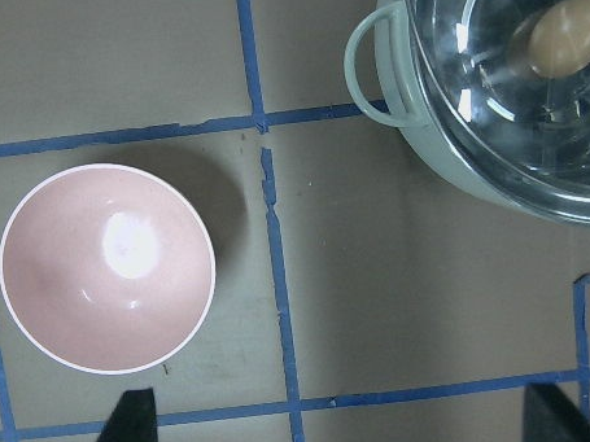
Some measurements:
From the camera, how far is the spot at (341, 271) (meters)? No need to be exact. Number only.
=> 0.48
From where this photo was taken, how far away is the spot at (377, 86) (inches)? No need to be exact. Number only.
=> 18
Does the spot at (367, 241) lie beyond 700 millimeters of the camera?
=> no
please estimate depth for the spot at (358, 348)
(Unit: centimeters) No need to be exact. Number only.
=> 50
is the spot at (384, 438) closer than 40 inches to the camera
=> yes
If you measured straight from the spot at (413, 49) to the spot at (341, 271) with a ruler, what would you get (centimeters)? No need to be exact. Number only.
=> 21
